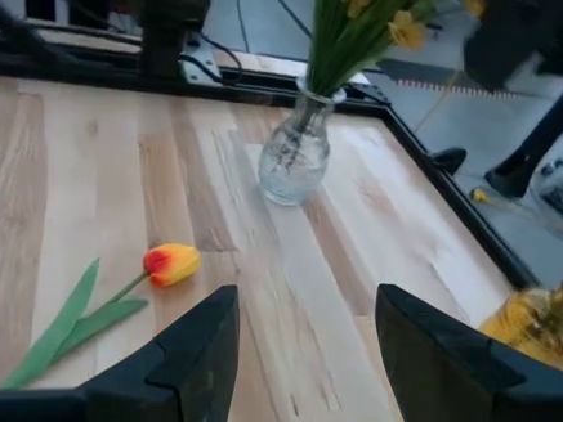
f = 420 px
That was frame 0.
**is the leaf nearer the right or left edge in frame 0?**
Left.

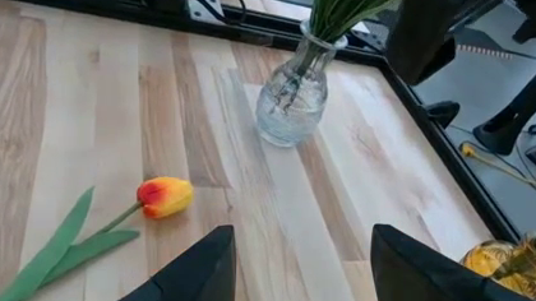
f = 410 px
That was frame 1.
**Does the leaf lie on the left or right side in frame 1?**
Left.

